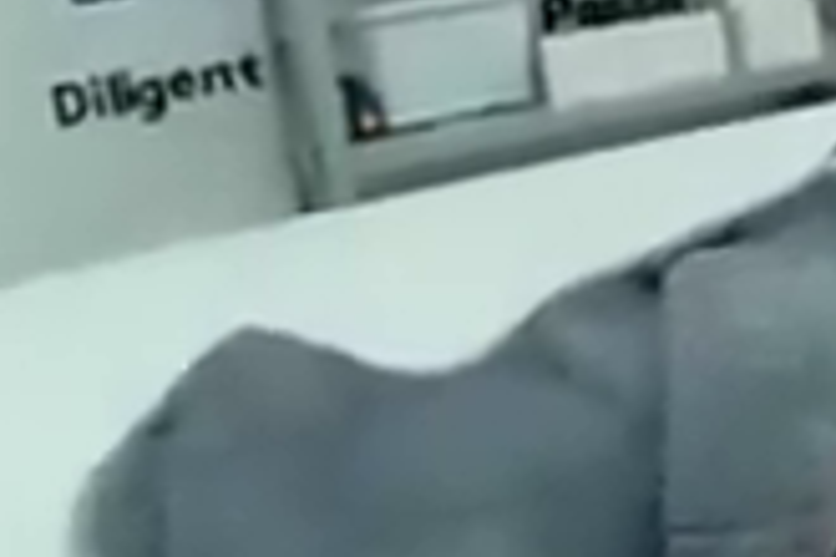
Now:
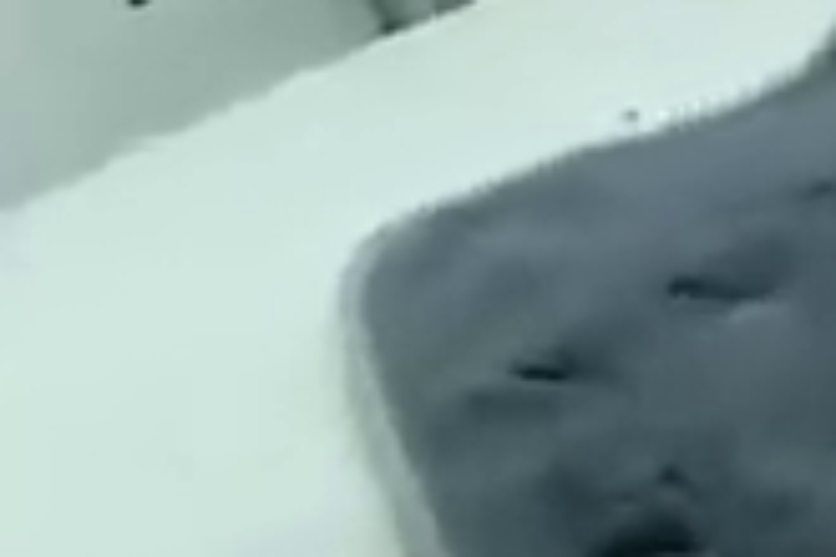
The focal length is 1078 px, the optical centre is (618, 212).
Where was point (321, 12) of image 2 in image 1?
[244, 171]
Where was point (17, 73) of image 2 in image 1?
out of view
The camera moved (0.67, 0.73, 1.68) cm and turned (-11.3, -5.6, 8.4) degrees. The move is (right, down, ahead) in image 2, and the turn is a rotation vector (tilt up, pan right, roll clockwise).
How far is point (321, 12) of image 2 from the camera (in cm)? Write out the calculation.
Match in image 1: (244, 171)
Lens distortion: too large to triangulate
Depth ≈ 255.9 cm
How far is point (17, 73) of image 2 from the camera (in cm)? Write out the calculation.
Match in image 1: out of view, so can't triangulate
Depth ≈ 228.3 cm
